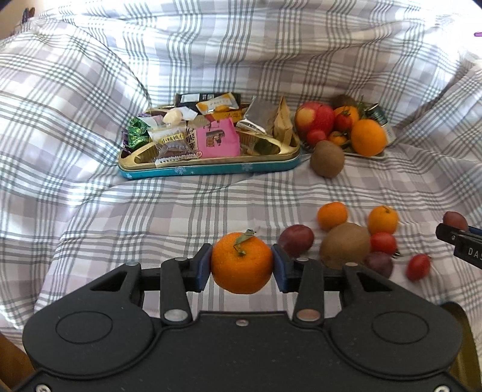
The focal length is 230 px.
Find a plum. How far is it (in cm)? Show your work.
Pixel: (295, 240)
Edges: (285, 228), (308, 251)
Apparent size = sqrt((308 - 285)**2 + (251 - 228)**2) = 33 px
Physical size ~ 3.6 cm
Depth = focal length * physical size / apparent size = 230 * 3.6 / 33 = 25.1 cm
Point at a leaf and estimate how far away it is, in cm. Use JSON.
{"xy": [242, 239], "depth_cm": 13.0}
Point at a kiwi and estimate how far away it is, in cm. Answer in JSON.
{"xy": [345, 245], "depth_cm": 21.2}
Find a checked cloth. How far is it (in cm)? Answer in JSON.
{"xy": [75, 120], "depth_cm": 27.4}
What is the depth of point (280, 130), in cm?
34.2
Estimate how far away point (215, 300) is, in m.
0.21
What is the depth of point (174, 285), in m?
0.08
